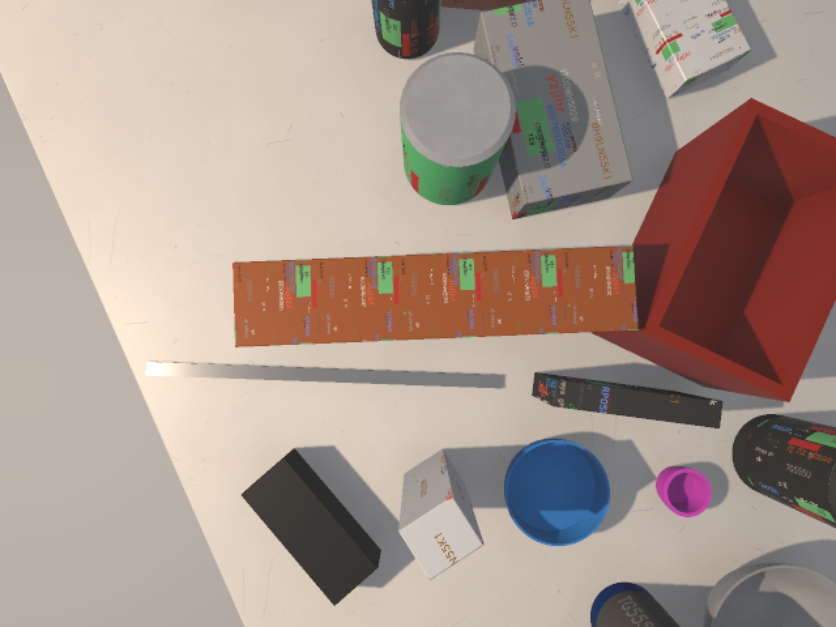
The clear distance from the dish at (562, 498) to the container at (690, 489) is 4.4 cm.
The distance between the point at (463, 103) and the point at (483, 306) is 12.8 cm.
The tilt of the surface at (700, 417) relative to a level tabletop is 1°.
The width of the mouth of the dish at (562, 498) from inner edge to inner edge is 7.6 cm.
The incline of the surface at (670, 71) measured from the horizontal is 90°.
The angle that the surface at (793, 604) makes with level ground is 55°.
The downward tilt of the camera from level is 88°.
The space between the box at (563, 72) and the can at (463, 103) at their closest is 0.4 cm.
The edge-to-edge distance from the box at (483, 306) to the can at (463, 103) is 5.5 cm.
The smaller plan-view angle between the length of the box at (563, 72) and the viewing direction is 14°.
